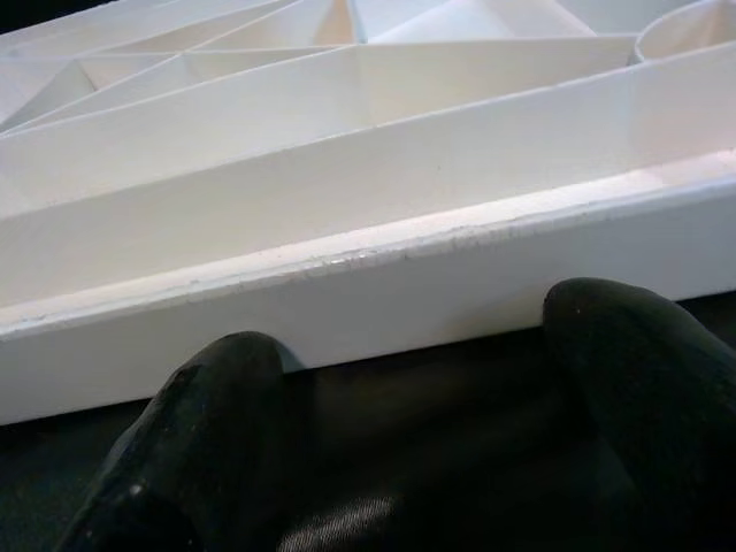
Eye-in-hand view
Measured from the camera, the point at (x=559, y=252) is 0.088 meters away.
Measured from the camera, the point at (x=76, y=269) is 0.099 meters away.
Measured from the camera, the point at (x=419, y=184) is 0.090 meters away.
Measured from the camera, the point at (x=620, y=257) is 0.090 meters away.
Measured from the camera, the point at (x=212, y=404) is 0.070 meters away.
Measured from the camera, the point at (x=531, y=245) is 0.086 meters away.
